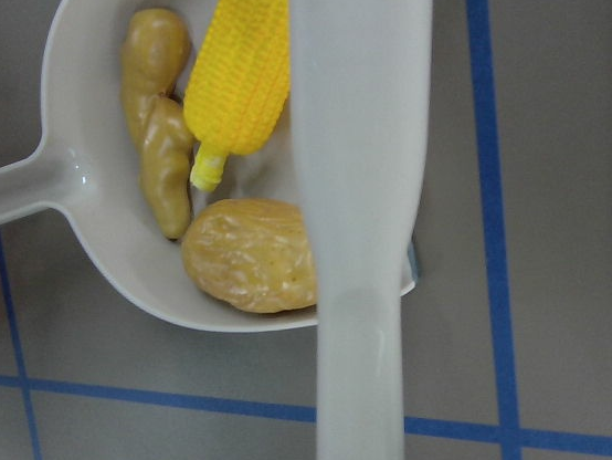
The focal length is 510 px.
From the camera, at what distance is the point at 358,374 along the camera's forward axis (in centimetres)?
11.4

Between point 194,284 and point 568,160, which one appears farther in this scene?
point 194,284

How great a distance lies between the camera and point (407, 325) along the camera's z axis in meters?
0.279

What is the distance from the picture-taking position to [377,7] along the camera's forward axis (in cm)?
11.2

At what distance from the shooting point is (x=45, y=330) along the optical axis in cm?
42.1

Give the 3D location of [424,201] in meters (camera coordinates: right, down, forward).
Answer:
(0.062, -0.015, 0.264)

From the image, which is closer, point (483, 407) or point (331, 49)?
point (331, 49)

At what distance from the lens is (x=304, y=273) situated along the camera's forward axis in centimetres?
25.0

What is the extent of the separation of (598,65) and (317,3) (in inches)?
6.46

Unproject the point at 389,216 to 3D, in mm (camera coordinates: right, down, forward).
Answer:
(19, -3, 115)

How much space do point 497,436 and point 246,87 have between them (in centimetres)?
22.2

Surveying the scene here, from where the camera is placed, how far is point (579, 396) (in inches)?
9.65

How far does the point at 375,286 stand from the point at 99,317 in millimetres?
328

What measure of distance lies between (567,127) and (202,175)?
0.188m

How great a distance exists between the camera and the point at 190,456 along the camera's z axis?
0.369 m

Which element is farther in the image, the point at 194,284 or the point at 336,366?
the point at 194,284

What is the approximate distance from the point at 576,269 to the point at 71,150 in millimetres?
277

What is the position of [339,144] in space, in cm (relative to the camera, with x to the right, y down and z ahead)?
(0.8, -1.9, 11.4)

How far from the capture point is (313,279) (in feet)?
0.825

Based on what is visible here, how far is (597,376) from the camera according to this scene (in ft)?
0.788

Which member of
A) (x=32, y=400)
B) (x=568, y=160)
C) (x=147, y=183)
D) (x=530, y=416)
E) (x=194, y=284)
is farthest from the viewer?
(x=32, y=400)

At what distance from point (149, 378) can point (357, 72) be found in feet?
1.067

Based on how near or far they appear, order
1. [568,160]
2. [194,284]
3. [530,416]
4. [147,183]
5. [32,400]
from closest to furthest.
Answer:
[568,160]
[530,416]
[194,284]
[147,183]
[32,400]
